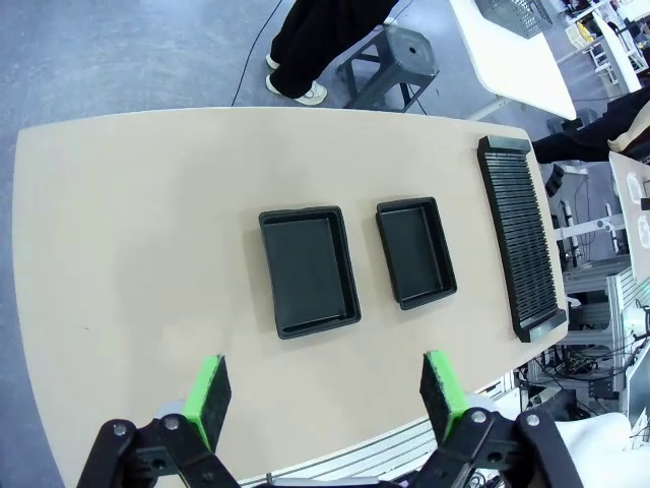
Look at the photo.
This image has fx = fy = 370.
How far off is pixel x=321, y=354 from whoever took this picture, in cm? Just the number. 57.3
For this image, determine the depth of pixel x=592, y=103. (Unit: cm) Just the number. 317.4
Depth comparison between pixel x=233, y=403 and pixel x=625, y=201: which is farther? pixel x=625, y=201
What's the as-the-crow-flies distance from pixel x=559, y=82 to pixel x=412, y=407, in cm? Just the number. 128.7
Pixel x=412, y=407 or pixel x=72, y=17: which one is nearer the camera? pixel x=412, y=407
